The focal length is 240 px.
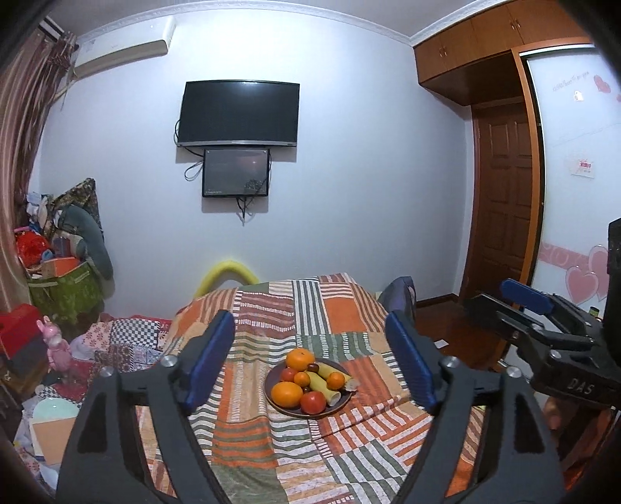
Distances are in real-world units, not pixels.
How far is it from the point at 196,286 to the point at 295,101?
132.3cm

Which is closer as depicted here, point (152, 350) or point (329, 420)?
point (329, 420)

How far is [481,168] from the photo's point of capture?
169.1 cm

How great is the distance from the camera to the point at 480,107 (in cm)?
151.8

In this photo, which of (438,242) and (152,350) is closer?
(152,350)

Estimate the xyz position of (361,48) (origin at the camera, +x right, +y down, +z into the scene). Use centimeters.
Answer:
(38.1, -155.1, 131.3)

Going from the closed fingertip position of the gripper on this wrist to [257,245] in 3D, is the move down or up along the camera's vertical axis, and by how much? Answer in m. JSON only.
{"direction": "up", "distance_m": 0.064}

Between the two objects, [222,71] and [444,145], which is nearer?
[222,71]

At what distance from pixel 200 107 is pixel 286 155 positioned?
0.62m

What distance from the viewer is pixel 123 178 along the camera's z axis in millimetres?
1104

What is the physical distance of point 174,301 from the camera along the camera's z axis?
4.519ft

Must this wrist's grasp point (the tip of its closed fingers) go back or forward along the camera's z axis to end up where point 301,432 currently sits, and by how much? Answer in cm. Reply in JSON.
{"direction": "forward", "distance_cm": 20.4}

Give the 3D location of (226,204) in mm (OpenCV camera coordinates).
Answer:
(-512, -273, 1356)

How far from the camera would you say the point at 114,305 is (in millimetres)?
1236

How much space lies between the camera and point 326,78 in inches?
52.16

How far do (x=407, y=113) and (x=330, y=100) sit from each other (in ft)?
2.14

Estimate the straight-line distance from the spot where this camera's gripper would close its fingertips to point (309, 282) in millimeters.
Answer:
771

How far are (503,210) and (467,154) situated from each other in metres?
0.66

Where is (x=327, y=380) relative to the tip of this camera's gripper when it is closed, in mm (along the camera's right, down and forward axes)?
(32, 220, 286)

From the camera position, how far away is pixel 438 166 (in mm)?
1739

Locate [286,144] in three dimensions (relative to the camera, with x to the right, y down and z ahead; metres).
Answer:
(-0.148, -0.624, 1.315)

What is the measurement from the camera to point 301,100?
132.4 centimetres

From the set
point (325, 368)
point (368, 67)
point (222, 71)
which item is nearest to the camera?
point (325, 368)

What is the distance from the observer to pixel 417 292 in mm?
1981

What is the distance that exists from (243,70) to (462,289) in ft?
8.61

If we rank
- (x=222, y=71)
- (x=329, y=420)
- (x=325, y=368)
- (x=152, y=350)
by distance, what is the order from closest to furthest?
(x=329, y=420) → (x=325, y=368) → (x=152, y=350) → (x=222, y=71)

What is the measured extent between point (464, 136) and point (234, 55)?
2.10m
